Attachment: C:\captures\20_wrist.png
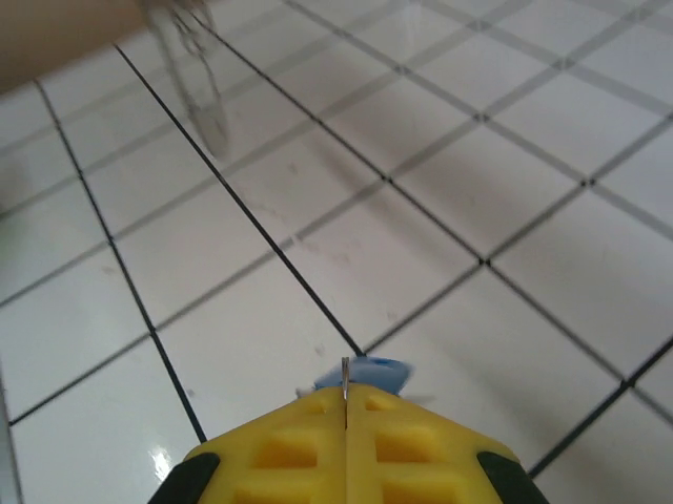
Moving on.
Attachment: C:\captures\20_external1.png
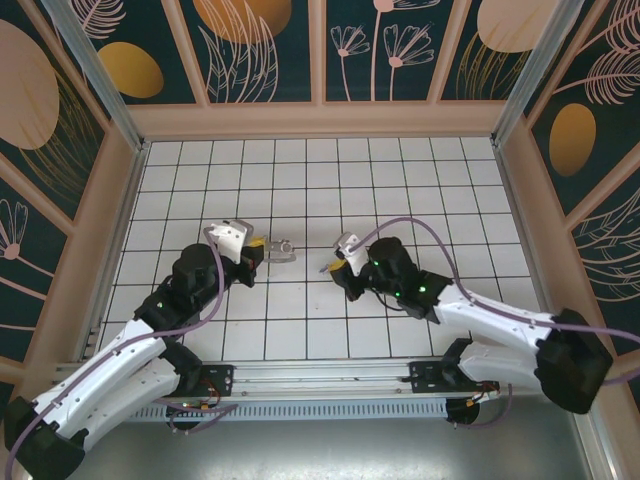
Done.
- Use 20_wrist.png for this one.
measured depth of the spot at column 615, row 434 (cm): 20
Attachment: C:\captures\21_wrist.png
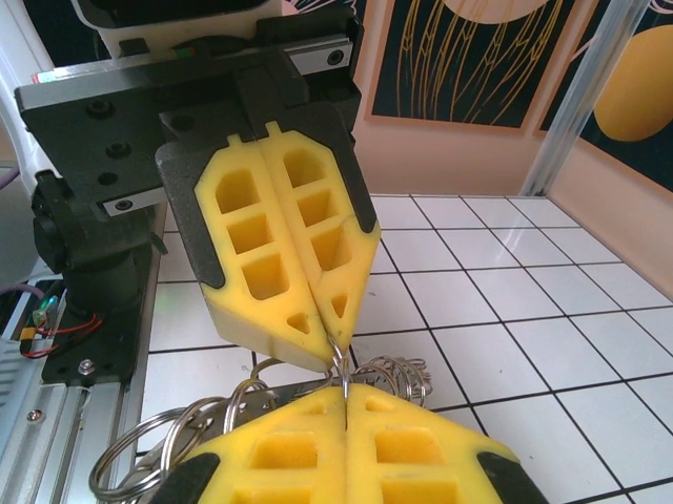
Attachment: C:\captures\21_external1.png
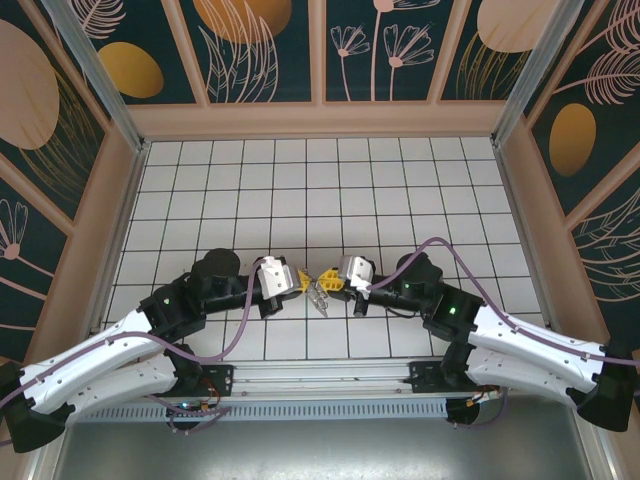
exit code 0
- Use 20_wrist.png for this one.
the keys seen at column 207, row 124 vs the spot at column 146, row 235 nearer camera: spot at column 146, row 235
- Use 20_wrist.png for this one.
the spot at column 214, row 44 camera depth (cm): 47
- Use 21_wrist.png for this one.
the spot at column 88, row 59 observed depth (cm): 55
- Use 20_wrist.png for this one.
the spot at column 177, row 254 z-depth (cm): 31
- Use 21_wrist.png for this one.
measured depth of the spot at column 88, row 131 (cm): 11
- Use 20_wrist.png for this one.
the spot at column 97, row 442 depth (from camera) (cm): 24
